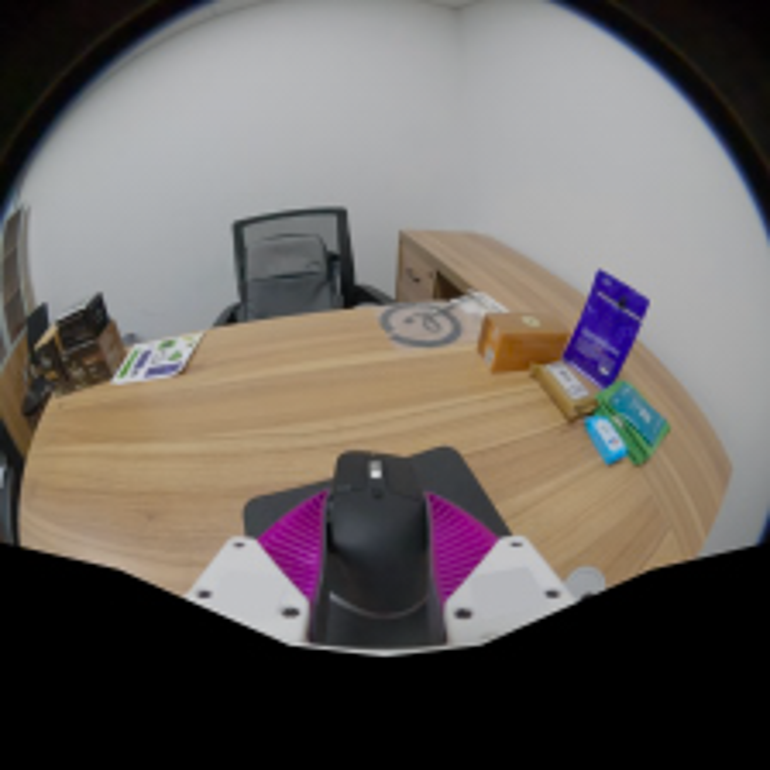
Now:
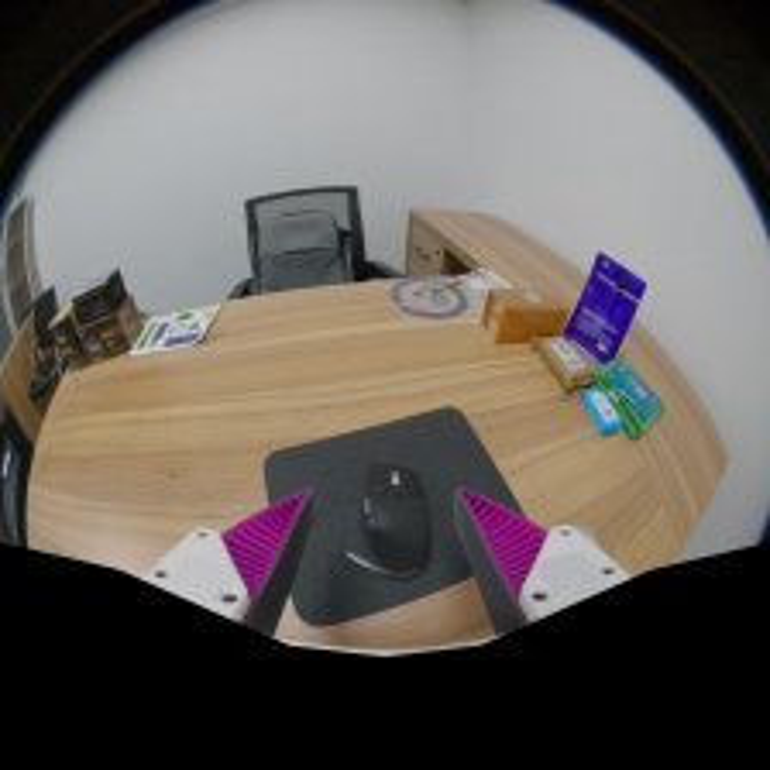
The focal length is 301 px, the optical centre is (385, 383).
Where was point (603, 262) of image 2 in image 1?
[603, 280]
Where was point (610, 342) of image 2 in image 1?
[612, 363]
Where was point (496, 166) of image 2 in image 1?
[488, 185]
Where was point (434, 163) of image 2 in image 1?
[425, 183]
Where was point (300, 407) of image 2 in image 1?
[282, 448]
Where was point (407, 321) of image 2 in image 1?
[398, 350]
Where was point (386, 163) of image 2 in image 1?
[376, 184]
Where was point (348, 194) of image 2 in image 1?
[338, 215]
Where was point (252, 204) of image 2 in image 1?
[239, 226]
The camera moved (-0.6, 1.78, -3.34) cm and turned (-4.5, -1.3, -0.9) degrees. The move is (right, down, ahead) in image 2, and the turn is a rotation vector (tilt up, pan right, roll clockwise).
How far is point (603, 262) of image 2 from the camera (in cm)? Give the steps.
Match in image 1: (603, 280)
Lens distortion: too large to triangulate
Estimated depth: about 41.9 cm
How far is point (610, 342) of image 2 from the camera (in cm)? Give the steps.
Match in image 1: (612, 363)
Lens distortion: too large to triangulate
Estimated depth: about 45.9 cm
